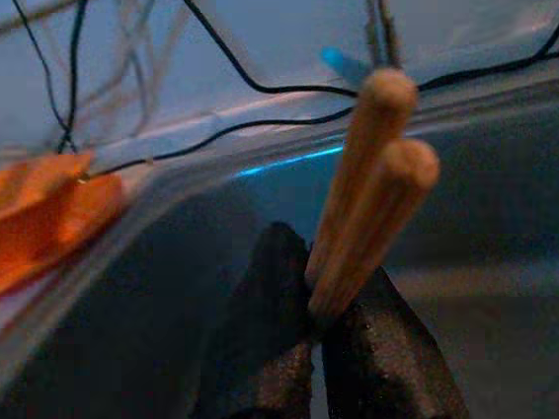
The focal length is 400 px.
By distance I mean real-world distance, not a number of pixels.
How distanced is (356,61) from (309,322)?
364 millimetres

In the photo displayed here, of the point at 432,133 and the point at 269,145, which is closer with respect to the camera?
the point at 432,133

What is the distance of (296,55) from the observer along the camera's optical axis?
1.301 ft

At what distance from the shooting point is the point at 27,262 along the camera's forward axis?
30.4 centimetres

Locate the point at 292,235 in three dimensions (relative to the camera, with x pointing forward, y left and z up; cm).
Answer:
(8.5, -0.3, -0.6)

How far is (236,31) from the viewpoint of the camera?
1.286ft

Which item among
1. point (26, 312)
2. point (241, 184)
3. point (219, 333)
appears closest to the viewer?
point (219, 333)

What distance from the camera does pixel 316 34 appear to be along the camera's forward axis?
0.383m

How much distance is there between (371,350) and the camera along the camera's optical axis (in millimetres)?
61

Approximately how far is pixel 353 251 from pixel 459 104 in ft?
1.056

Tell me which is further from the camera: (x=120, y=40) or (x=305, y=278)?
(x=120, y=40)

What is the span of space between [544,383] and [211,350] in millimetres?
329

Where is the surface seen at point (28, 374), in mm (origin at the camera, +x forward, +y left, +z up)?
(217, 139, -91)

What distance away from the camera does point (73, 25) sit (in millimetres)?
408

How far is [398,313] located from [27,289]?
300mm

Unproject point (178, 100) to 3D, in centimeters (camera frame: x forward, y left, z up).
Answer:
(44.7, 11.4, 12.3)

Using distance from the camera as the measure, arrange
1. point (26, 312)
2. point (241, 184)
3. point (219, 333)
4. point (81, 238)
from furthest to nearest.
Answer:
point (241, 184)
point (81, 238)
point (26, 312)
point (219, 333)

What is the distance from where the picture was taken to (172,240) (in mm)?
346

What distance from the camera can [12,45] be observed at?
0.432 meters

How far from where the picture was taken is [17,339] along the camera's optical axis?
0.757ft

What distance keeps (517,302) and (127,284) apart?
12.89 inches

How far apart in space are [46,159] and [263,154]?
0.212 meters

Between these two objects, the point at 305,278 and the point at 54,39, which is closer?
the point at 305,278
